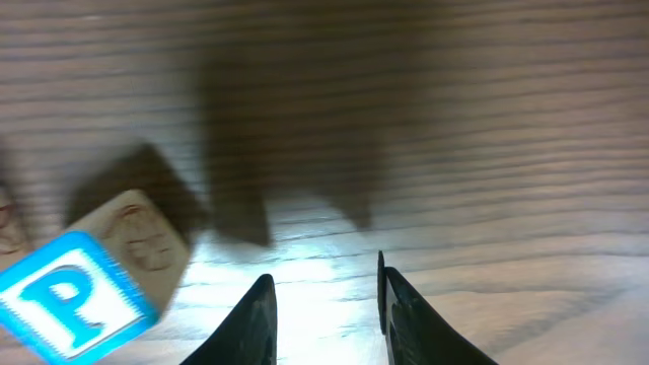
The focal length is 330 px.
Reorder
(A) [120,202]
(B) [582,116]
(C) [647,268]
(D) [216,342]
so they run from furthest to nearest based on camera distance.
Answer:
(C) [647,268]
(B) [582,116]
(A) [120,202]
(D) [216,342]

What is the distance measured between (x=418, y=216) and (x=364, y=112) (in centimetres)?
4.1

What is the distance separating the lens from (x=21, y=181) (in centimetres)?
9.6

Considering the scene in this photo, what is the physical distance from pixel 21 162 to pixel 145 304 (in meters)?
0.059

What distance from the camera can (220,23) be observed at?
0.091 metres

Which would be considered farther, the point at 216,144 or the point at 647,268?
the point at 647,268

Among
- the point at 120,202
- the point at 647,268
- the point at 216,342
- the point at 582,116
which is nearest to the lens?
the point at 216,342

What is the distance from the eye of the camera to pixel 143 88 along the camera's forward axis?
0.093 m

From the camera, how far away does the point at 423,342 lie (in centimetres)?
6.2

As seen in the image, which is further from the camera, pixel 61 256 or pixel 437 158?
pixel 437 158

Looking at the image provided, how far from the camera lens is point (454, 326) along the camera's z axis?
131 millimetres

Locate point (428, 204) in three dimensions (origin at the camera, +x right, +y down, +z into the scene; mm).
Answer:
(37, 8, 114)

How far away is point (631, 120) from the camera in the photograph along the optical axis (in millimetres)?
115

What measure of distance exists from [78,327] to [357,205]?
0.269ft

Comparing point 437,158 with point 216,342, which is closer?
point 216,342

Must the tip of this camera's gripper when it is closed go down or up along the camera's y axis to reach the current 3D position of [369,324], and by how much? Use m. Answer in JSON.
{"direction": "down", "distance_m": 0.020}

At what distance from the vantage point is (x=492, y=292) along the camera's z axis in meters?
0.128

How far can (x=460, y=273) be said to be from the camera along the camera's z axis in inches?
4.87

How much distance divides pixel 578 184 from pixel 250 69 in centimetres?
12.2

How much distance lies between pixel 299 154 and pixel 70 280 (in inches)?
2.60

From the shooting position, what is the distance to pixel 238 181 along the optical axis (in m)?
0.104

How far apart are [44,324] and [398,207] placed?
0.101 m

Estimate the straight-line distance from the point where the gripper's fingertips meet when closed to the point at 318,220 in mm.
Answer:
27

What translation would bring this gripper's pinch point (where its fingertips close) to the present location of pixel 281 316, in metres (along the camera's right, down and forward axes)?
(-0.014, 0.015, 0.025)

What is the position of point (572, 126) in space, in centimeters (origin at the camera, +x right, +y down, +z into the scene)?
(8.7, -1.9, 11.2)

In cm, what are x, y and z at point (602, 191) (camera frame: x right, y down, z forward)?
(10.5, 0.4, 12.1)

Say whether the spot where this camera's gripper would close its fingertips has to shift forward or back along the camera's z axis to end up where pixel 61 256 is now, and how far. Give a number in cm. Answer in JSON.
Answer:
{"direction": "back", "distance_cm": 2.2}
